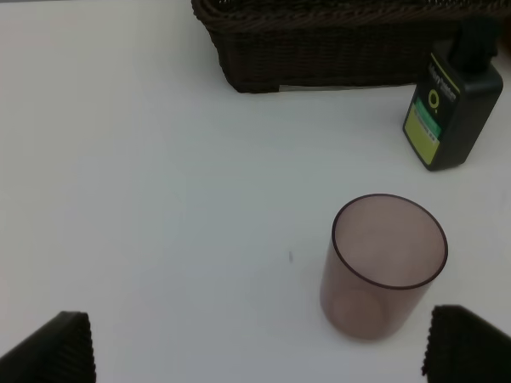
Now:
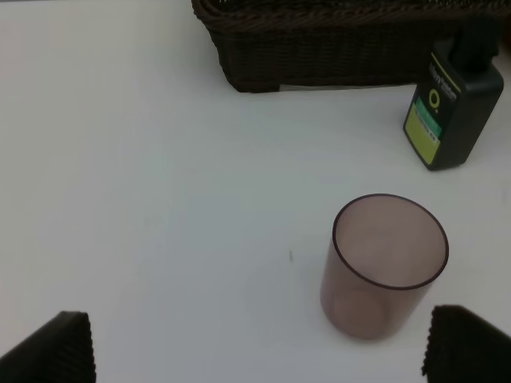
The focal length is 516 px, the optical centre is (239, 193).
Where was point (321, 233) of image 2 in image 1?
[321, 233]
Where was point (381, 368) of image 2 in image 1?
[380, 368]
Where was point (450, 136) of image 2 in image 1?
[449, 136]
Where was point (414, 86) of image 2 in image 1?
[414, 86]
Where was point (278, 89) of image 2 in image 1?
[278, 90]
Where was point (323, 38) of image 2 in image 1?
[323, 39]
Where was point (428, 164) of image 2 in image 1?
[428, 164]
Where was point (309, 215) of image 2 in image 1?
[309, 215]
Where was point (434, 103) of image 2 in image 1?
[433, 103]
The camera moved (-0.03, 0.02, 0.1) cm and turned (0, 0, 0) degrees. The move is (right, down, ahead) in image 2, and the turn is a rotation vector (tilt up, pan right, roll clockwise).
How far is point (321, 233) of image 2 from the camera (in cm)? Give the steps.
Same point in image 1: (321, 233)
Lens distortion: small
With the camera's turn undone = (321, 233) rotated by (0, 0, 0) degrees = (321, 233)
Parallax in x = 321 − 321 = 0 px, too small to triangulate
Depth ≈ 42.7 cm
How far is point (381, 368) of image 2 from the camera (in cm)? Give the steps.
Same point in image 1: (380, 368)
Lens distortion: small
With the camera's turn undone = (380, 368) rotated by (0, 0, 0) degrees = (380, 368)
Parallax in x = 380 − 381 = -1 px, too small to triangulate
Depth ≈ 35.4 cm
